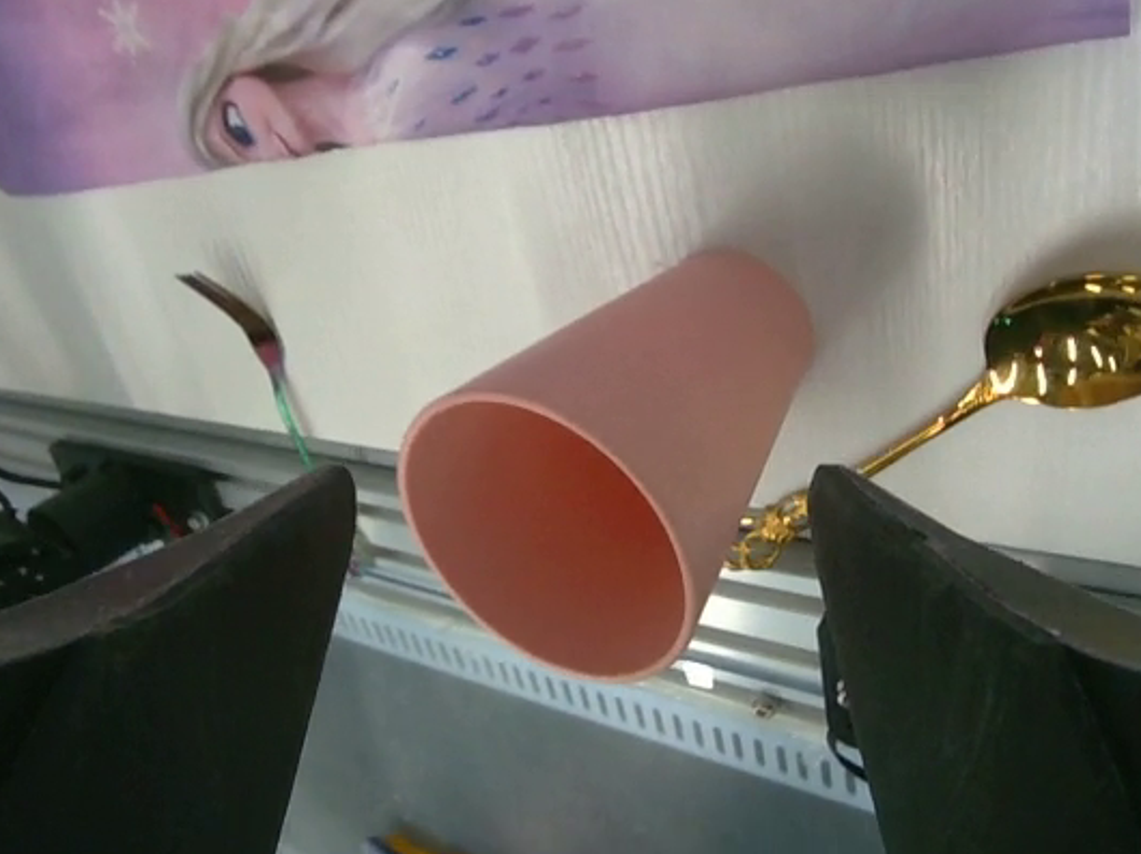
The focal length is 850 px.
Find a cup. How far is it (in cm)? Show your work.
Position in the image: (580, 482)
Edge pixels: (503, 636), (669, 270)
Size in pixels = sqrt((669 - 503)^2 + (636 - 270)^2) = 402 px
Real size ≈ 12.0 cm
Depth = focal length * real size / size in pixels = 850 * 12.0 / 402 = 25.4 cm
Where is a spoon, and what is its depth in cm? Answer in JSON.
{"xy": [1090, 340], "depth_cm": 22.3}
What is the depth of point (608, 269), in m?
0.316
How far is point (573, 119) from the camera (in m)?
0.293
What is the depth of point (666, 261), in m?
0.301
